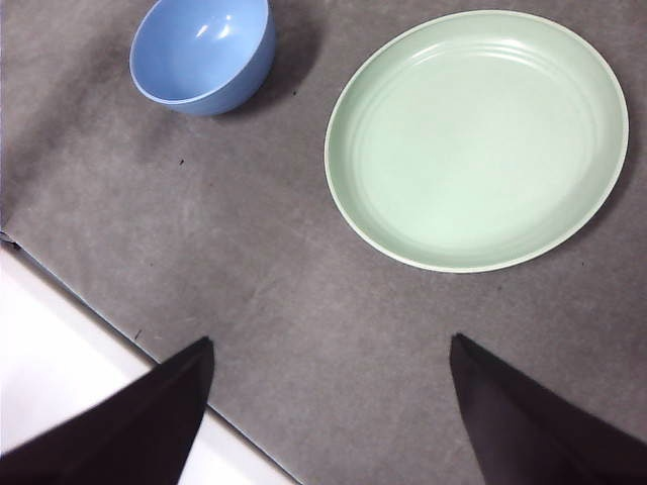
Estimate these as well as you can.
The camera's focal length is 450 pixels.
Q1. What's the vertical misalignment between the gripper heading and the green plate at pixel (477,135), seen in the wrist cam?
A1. 0.9 inches up

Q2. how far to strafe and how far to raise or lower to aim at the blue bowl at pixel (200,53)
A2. 5.0 inches left and 3.2 inches up

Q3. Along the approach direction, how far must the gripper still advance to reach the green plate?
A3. 9.4 inches

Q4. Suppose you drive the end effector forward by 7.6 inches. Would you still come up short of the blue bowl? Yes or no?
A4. Yes

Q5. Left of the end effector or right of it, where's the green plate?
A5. Right

